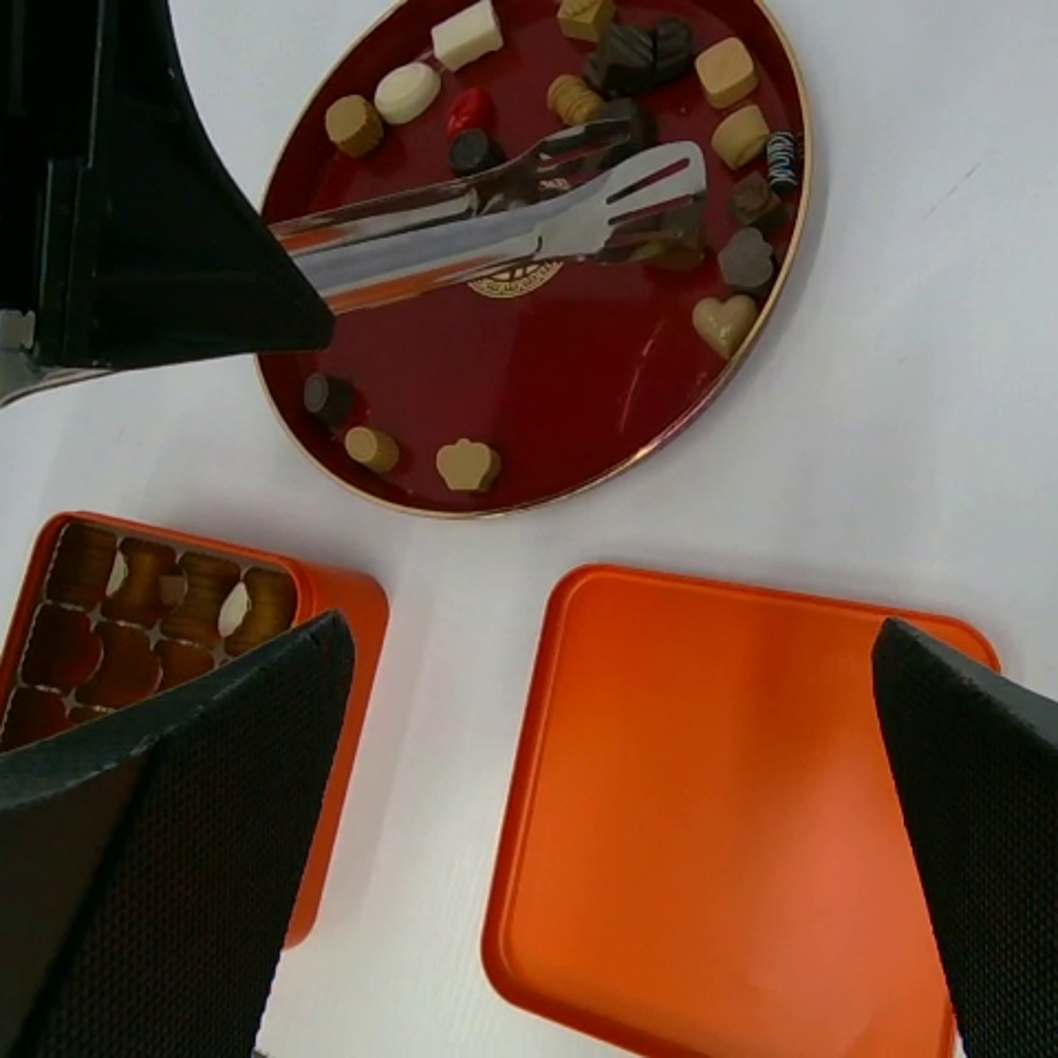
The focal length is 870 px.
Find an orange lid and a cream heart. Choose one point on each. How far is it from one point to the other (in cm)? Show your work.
Orange lid: at (706, 887), depth: about 34.1 cm
Cream heart: at (721, 320), depth: about 36.9 cm
Difference in the image plane: about 23.1 cm
Depth difference = 36.9 - 34.1 = 2.8 cm
Distance = sqrt(difference in the image plane^2 + depth difference^2) = sqrt(23.1^2 + 2.8^2) = 23.3 cm
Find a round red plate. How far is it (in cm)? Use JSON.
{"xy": [574, 369], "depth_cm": 40.3}
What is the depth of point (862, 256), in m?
0.36
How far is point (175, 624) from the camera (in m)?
0.41
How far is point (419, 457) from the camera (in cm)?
42.6
